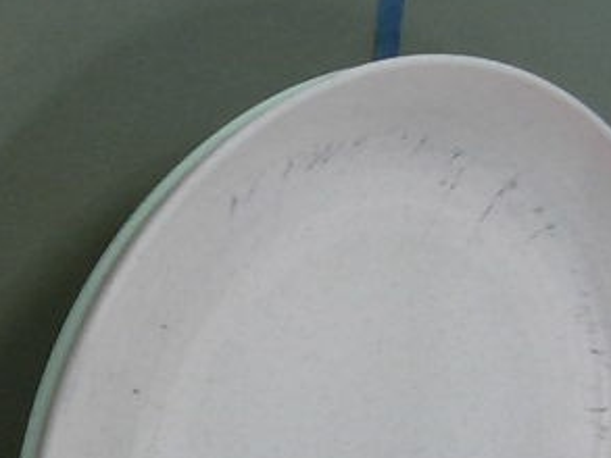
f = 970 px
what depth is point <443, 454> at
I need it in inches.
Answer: 11.5 inches
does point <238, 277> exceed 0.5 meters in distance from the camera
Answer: No
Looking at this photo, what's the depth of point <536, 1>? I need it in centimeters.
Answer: 32.4 centimeters
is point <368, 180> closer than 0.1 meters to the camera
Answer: No
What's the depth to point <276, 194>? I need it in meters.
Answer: 0.244 meters
